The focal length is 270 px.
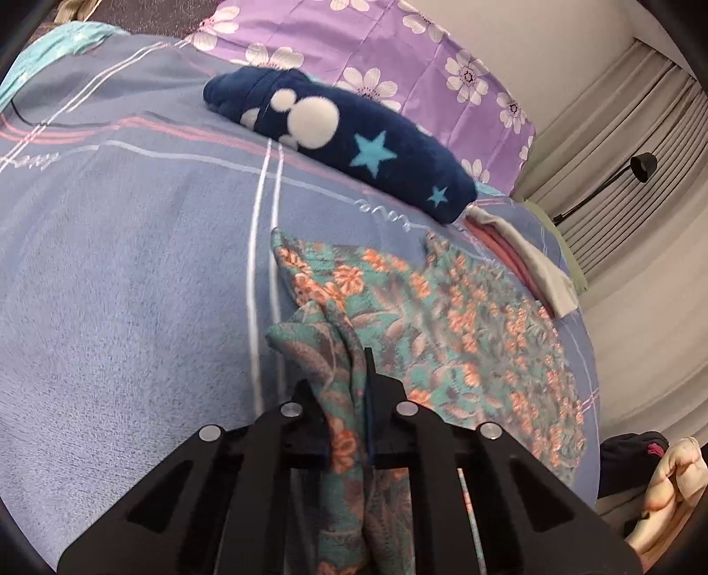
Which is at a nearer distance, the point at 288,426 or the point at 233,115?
the point at 288,426

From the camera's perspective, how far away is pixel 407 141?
0.914ft

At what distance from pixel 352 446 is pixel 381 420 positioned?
14 mm

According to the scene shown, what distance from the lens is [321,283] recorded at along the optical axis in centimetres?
13.6

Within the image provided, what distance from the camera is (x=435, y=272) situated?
0.675 feet

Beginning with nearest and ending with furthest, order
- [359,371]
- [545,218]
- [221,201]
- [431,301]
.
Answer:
[359,371] → [221,201] → [431,301] → [545,218]

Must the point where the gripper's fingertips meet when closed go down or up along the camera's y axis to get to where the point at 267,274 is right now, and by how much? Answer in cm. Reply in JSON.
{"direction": "up", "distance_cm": 4.2}

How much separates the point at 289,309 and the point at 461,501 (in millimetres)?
116

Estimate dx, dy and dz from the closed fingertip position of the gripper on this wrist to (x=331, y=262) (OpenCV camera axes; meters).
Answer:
(-0.010, -0.048, 0.017)

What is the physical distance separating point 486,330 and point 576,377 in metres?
0.32

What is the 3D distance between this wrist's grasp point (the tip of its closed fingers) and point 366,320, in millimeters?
21

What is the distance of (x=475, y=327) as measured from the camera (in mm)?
214

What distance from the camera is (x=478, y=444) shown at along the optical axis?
0.199ft

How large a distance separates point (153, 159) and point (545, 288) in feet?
1.76

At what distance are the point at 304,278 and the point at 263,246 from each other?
0.138 ft

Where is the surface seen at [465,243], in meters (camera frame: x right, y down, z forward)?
(0.156, -0.061, 0.345)

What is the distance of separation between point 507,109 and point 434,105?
1.444 feet

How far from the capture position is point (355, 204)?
23.5 cm

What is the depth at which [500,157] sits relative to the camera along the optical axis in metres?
1.01

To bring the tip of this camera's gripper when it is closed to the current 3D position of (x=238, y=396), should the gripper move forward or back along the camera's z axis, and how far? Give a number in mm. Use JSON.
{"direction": "back", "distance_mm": 31}

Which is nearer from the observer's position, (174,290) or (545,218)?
(174,290)

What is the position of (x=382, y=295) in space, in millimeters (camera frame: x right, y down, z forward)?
(17, 4, 145)

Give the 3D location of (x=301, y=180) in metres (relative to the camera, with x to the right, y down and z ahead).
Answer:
(-0.041, -0.090, 0.214)

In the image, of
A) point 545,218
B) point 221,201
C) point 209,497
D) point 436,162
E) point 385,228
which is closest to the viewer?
point 209,497

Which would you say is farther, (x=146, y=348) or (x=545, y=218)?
(x=545, y=218)

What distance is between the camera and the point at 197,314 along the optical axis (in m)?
0.11

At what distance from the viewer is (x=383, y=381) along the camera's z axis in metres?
0.09
